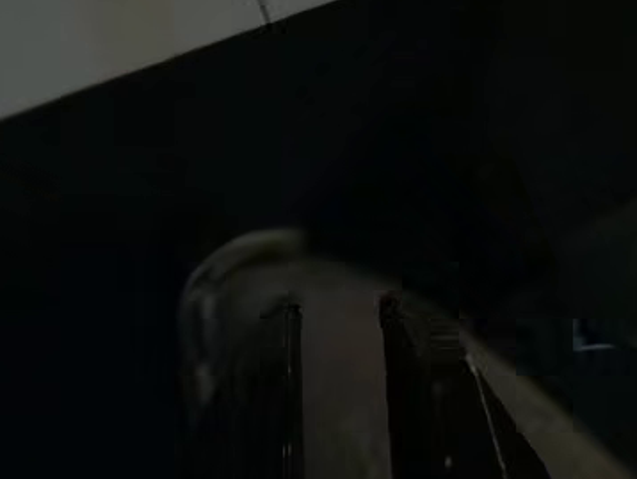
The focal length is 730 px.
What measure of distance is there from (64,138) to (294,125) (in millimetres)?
174

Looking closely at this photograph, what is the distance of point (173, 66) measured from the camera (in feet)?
1.80

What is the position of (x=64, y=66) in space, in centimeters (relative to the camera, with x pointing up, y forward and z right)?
(12.9, 53.4, -18.9)

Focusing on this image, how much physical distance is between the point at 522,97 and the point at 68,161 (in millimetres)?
368

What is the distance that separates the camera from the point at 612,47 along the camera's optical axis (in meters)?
0.62

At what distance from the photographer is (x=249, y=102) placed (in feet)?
1.85

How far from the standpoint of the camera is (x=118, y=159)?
546 mm

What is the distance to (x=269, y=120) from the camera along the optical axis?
0.57 m

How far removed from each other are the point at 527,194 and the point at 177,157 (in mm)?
290

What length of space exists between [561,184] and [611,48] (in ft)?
0.40

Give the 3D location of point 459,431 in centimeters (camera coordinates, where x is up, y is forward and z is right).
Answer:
(-2.1, 8.1, 1.6)

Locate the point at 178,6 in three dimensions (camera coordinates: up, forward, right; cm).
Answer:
(17.7, 54.8, -10.7)

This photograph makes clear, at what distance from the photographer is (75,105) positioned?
537 millimetres

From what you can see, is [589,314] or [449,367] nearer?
[449,367]

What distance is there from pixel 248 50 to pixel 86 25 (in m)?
0.12

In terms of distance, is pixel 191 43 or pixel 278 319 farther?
pixel 191 43

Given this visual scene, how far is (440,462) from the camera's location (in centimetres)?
7.8

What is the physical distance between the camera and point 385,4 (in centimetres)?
57.9

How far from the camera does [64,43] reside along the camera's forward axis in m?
0.53

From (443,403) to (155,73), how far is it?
0.50 meters
